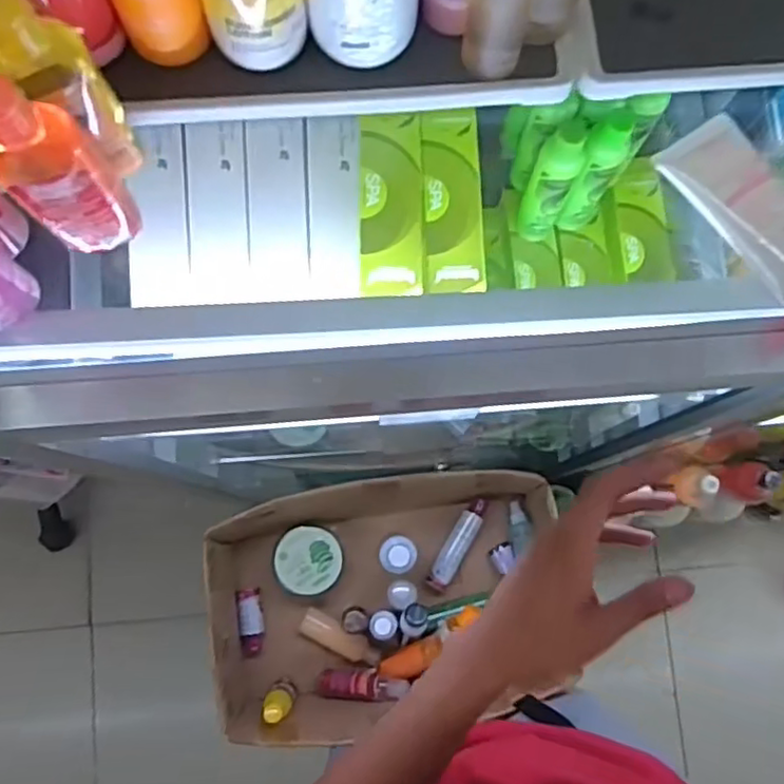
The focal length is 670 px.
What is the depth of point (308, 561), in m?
0.944
